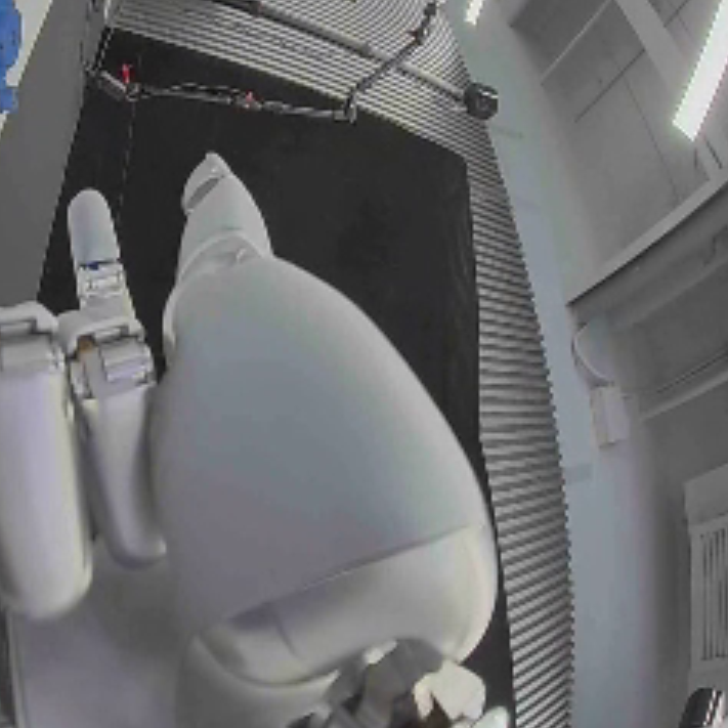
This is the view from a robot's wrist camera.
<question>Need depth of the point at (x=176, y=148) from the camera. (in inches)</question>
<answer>Looks like 35.5 in.</answer>
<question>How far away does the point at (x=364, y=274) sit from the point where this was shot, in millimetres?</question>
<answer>Somewhere near 1184 mm.</answer>
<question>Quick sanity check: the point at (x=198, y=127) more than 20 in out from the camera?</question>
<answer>yes</answer>
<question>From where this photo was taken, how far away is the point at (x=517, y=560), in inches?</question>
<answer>54.8 in.</answer>
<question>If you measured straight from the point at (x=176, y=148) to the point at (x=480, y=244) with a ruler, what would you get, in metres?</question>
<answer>Best guess: 1.205 m.</answer>
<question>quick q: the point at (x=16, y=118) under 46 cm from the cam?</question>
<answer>yes</answer>
